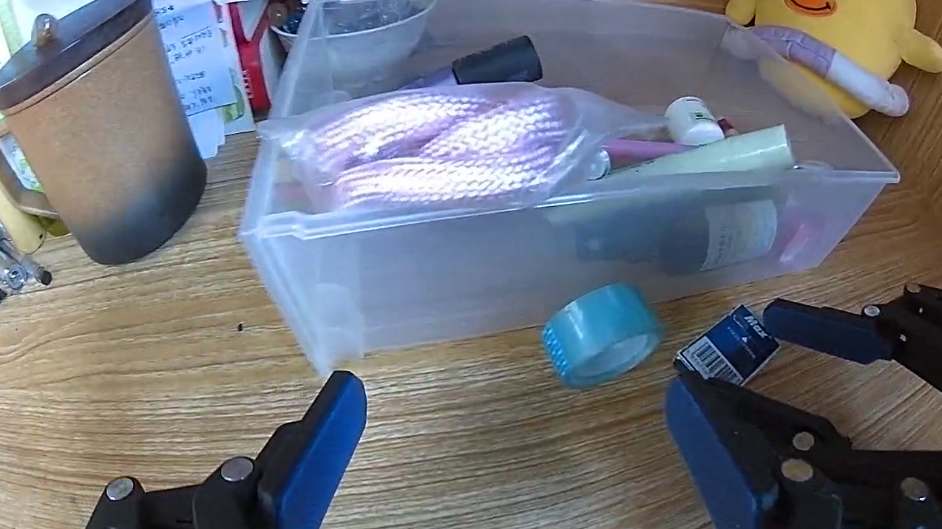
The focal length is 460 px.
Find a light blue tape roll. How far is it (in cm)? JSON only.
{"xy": [608, 332], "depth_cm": 13.7}
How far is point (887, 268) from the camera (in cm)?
22.1
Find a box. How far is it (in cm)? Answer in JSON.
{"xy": [353, 284], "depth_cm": 11.9}
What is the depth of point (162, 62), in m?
0.141
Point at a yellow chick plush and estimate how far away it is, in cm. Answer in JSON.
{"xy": [834, 1], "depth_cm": 24.1}
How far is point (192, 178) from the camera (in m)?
0.182
